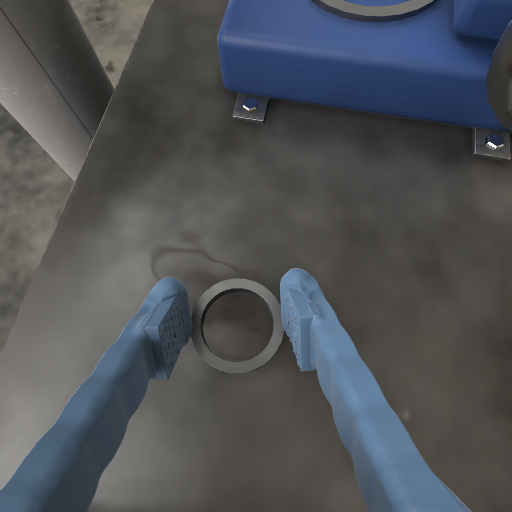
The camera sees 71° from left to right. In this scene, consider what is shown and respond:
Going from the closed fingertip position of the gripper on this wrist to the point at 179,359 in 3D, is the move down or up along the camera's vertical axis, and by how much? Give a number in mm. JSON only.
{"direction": "down", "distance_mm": 36}

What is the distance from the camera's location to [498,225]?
0.755 feet

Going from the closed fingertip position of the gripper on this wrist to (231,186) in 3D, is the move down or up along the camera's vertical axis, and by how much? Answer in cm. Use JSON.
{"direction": "up", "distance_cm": 7.1}

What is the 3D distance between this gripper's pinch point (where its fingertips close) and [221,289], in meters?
0.012

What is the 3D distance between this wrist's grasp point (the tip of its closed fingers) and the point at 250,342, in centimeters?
4.4

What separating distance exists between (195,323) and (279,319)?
41 millimetres

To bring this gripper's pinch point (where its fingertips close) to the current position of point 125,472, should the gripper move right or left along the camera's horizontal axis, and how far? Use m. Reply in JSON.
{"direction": "left", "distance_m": 0.059}

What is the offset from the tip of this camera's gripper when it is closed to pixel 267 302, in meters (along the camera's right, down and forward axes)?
(0.016, -0.001, 0.003)

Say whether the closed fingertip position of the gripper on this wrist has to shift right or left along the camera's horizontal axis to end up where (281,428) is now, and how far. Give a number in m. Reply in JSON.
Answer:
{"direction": "right", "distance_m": 0.024}

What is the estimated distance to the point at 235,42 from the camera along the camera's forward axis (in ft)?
0.745

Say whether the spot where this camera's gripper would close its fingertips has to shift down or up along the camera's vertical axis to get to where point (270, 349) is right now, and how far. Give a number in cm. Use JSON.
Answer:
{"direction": "down", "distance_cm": 2.1}

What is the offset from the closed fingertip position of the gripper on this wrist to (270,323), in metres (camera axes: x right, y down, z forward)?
(0.019, 0.016, 0.037)

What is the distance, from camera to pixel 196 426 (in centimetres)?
19.5

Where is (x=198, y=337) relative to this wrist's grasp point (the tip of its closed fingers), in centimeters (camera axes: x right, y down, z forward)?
(-1.8, 1.6, -0.2)

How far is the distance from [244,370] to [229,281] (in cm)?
4.4

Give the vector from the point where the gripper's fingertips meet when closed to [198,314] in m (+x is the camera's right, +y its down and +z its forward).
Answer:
(-0.018, 0.005, 0.002)

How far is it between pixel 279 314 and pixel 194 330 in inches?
1.66

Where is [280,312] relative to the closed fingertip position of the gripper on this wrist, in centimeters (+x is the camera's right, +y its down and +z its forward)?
(2.2, 0.4, 0.1)

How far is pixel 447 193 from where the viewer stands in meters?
0.239

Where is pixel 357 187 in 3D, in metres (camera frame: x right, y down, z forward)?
(0.069, -0.046, 0.242)
